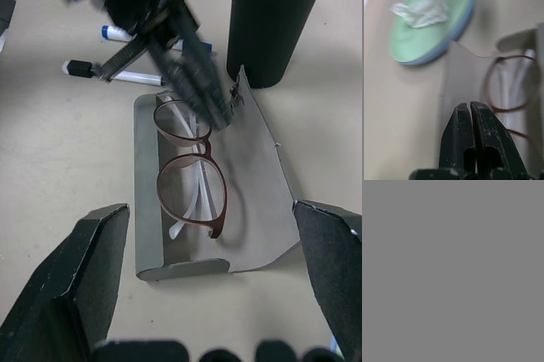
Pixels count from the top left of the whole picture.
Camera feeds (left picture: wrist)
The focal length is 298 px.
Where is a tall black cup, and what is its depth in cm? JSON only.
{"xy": [267, 38], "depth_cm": 23.6}
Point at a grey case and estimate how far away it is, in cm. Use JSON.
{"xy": [240, 203], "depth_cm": 21.2}
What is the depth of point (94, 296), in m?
0.070
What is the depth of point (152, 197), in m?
0.185
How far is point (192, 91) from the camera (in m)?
0.186
